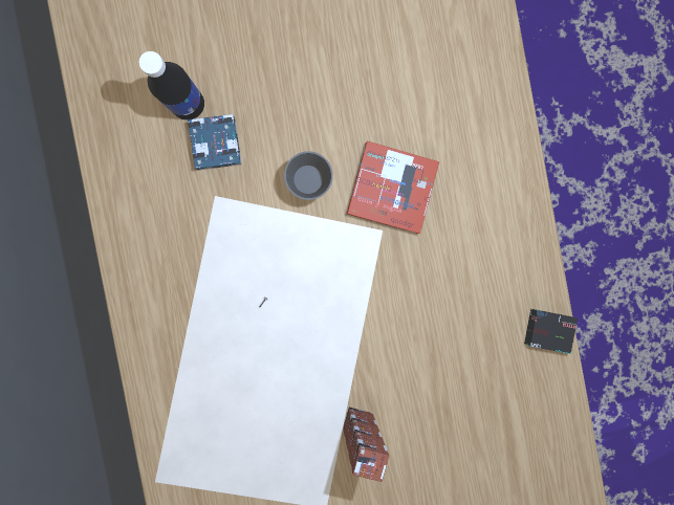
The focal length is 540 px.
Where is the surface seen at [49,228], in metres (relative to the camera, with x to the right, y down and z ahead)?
(-0.629, -0.053, 1.195)

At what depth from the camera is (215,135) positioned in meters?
0.921

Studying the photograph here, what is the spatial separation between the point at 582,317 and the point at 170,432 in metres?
1.559

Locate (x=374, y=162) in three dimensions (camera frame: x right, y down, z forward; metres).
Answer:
(0.067, -0.160, 0.947)

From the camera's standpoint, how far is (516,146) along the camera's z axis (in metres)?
0.985

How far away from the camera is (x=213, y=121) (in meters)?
0.919

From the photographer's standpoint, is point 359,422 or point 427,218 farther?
point 427,218

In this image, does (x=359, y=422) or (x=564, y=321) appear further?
(x=564, y=321)

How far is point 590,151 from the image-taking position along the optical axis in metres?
1.941

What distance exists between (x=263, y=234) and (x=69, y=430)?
59.8 cm

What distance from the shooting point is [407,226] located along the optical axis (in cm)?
95.5

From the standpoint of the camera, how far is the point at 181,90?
0.799 meters

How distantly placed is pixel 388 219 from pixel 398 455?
431 millimetres

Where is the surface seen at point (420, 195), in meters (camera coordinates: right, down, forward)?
(0.150, -0.103, 0.955)

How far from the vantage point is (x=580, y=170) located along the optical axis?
1941 millimetres

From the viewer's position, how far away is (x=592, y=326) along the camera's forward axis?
196.9 centimetres

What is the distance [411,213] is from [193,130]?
1.329 ft

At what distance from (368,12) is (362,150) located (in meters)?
0.252

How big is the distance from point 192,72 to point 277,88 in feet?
0.493

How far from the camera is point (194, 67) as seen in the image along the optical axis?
94.1cm
